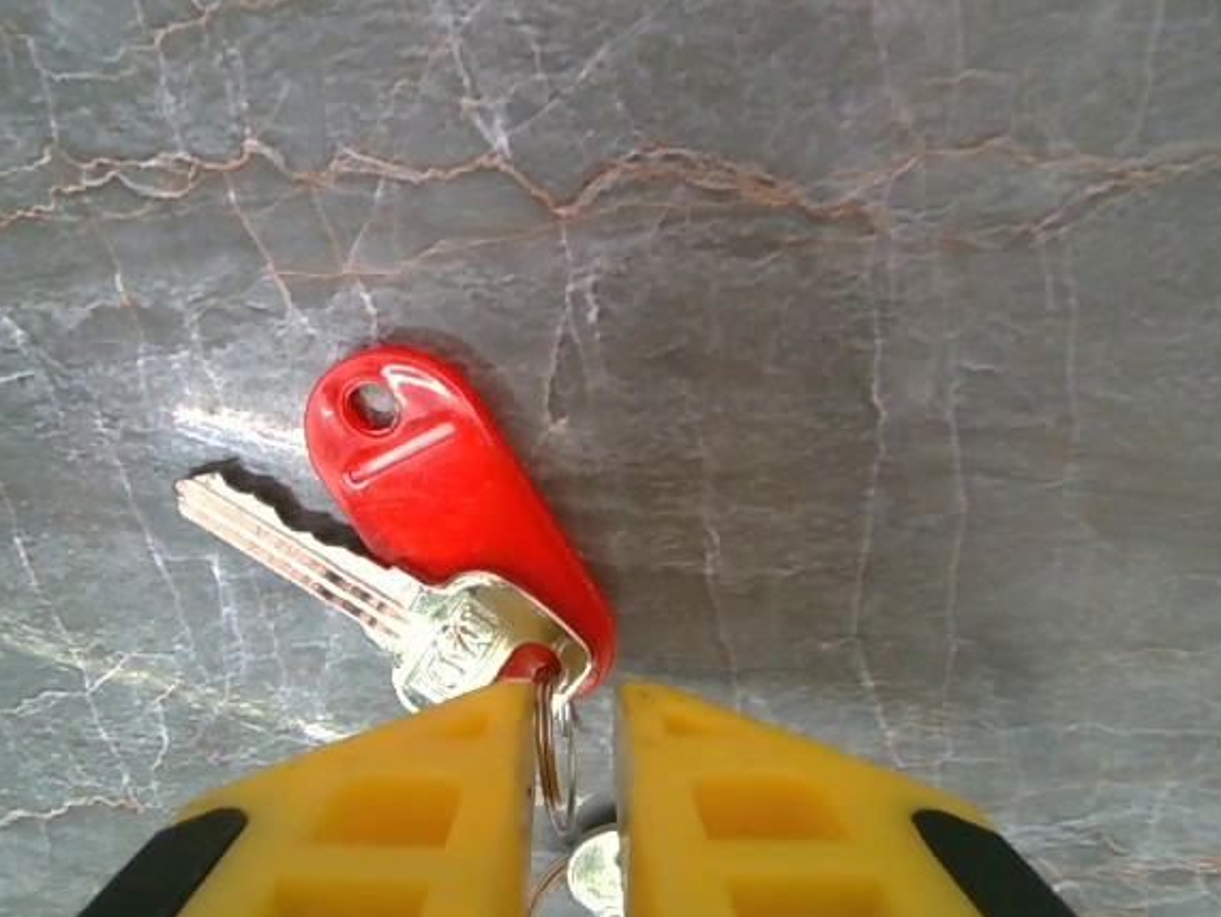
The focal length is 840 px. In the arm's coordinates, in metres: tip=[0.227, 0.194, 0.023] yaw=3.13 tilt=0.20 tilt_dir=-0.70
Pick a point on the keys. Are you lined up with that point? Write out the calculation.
Keys: at (298, 551)
Where the gripper would land: (586, 681)
Offset right in the image ≈ -0.035 m
Offset up in the image ≈ 0.014 m
Image right, in the arm's axes = (cos(yaw), sin(yaw)) = (cos(3.13), sin(3.13)) = (-1.000, 0.012)
Image up, in the arm's axes = (-sin(yaw), cos(yaw)) = (-0.012, -1.000)
Move = offset right × image right + offset up × image up = -0.035 × (-1.000, 0.012) + 0.014 × (-0.012, -1.000) = (0.035, -0.014) m
New position = tip + move = (0.227, 0.194) + (0.035, -0.014) = (0.262, 0.180) m
Distance to move = √(0.035² + (-0.014)²) = 0.038 m
Lined up (within 0.02 m)? 0.038 ≥ 0.02, so no
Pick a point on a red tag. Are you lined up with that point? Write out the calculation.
Red tag: at (448, 487)
Where the gripper would land: (586, 681)
Offset right in the image ≈ -0.016 m
Offset up in the image ≈ 0.024 m
Image right, in the arm's axes = (cos(yaw), sin(yaw)) = (cos(3.13), sin(3.13)) = (-1.000, 0.012)
Image up, in the arm's axes = (-sin(yaw), cos(yaw)) = (-0.012, -1.000)
Move = offset right × image right + offset up × image up = -0.016 × (-1.000, 0.012) + 0.024 × (-0.012, -1.000) = (0.016, -0.024) m
New position = tip + move = (0.227, 0.194) + (0.016, -0.024) = (0.243, 0.170) m
Distance to move = √(0.016² + (-0.024)²) = 0.029 m
Lined up (within 0.02 m)? 0.029 ≥ 0.02, so no
